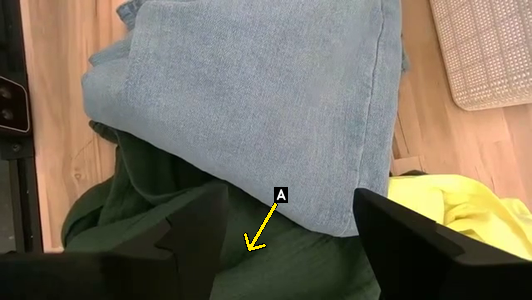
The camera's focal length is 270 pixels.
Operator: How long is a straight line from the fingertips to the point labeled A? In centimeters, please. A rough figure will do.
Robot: 8
